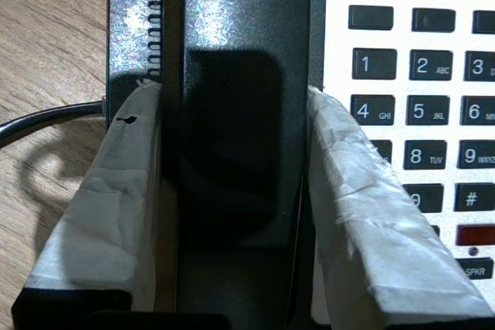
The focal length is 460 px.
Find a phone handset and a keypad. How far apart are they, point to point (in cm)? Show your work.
Phone handset: pixel (240, 4), depth ≈ 9.8 cm
Keypad: pixel (430, 111), depth ≈ 15.5 cm
Gap in the image plane ≈ 7.4 cm
Depth gap = 15.5 − 9.8 = 5.7 cm
Total distance = √(gap in the image plane² + depth gap²) = √(7.4² + 5.7²) = 9.3 cm
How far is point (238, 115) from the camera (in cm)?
9.8
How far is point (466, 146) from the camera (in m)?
0.157
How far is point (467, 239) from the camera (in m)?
0.160
